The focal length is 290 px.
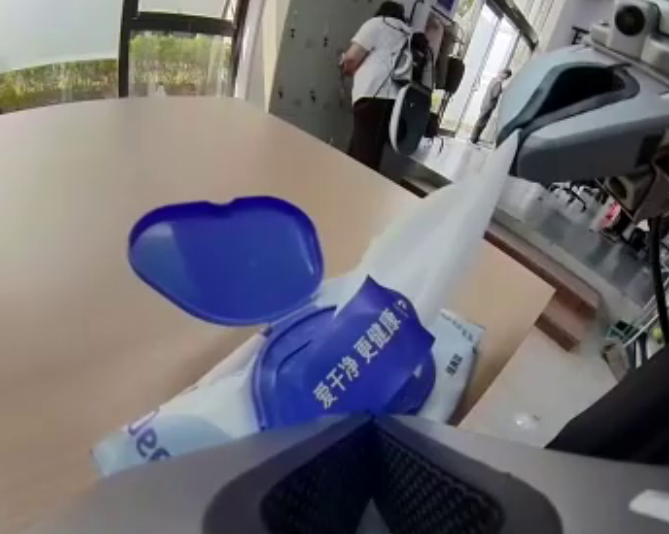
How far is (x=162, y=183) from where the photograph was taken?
34.2 cm

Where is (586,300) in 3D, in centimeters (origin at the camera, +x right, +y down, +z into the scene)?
(164.4, 21.3, 150.8)

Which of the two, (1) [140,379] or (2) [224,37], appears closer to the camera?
(1) [140,379]

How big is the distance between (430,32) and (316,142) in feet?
10.153

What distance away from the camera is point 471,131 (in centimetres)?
491.6

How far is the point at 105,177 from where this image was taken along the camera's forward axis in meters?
0.327

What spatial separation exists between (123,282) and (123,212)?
0.114 m

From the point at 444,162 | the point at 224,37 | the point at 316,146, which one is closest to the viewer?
the point at 316,146

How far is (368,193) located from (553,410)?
1.406 meters

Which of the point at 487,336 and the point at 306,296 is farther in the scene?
the point at 487,336

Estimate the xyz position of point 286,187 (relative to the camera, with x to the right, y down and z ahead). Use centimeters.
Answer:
(-6.6, -10.9, 39.6)

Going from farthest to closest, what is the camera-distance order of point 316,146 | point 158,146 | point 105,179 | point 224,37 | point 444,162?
point 444,162
point 224,37
point 316,146
point 158,146
point 105,179

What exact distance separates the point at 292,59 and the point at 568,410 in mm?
2836

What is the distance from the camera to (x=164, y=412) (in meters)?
0.112

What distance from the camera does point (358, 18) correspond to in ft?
6.429

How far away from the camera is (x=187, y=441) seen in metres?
0.105

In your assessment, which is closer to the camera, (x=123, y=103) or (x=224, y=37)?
(x=123, y=103)

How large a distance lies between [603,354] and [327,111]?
281.6cm

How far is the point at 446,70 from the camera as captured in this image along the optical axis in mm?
2854

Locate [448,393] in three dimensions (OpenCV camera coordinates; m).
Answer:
(0.065, 0.074, 0.154)

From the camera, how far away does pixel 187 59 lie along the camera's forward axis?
2145 millimetres

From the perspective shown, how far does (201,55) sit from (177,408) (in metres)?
3.039

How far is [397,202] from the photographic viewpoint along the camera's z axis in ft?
1.435
